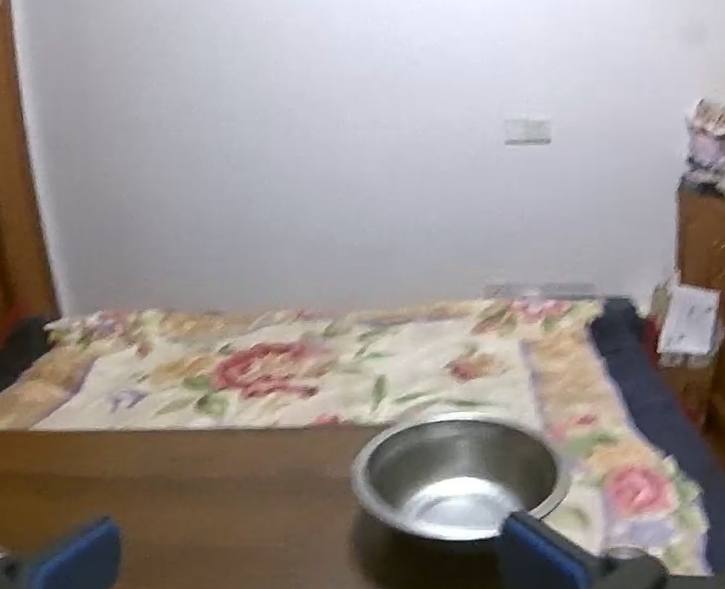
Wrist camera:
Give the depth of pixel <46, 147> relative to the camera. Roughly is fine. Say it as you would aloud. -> seven feet
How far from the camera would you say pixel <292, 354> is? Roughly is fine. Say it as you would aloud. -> four feet
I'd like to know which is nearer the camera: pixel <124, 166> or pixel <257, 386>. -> pixel <257, 386>
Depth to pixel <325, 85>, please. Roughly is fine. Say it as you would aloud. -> seven feet
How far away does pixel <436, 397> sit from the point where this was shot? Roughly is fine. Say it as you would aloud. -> four feet
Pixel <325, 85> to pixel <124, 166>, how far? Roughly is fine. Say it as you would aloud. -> three feet
